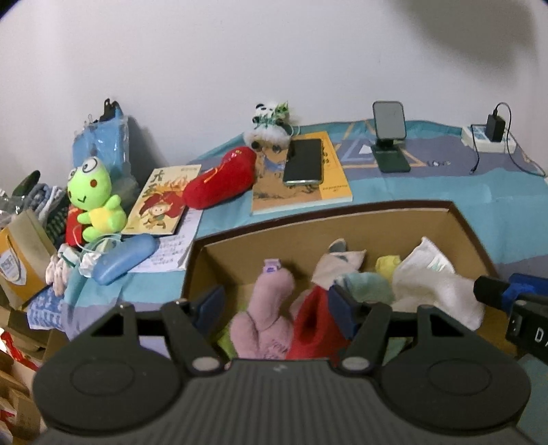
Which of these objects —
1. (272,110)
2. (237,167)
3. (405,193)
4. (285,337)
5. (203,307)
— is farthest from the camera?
(272,110)

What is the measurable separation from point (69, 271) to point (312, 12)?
2.434 ft

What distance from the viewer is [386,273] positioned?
0.306 m

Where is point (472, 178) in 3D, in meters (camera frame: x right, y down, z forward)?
(0.404, -0.104, 0.424)

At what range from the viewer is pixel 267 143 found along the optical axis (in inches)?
21.63

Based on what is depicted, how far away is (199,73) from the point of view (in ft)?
1.589

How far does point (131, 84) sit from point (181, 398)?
0.693 m

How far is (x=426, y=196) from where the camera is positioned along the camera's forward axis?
0.414 m

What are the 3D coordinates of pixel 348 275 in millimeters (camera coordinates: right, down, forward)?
(66, 49, 250)

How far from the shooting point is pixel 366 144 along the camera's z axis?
1.830ft

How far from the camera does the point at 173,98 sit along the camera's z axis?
1.730ft

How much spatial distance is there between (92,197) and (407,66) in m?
0.752

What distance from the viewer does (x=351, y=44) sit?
0.430 m

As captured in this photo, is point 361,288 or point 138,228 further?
point 138,228

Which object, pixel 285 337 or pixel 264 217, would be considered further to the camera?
pixel 264 217

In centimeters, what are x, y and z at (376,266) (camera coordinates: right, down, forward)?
(12.4, 5.2, 32.1)

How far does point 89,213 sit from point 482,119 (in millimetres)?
1033

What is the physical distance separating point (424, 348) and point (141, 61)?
0.691m

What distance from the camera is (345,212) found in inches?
11.17

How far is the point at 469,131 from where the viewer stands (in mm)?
501

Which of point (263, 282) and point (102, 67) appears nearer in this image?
point (263, 282)

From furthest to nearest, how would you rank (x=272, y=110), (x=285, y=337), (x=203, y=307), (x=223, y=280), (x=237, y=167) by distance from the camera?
(x=272, y=110)
(x=237, y=167)
(x=223, y=280)
(x=285, y=337)
(x=203, y=307)

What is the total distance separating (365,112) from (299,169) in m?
0.242
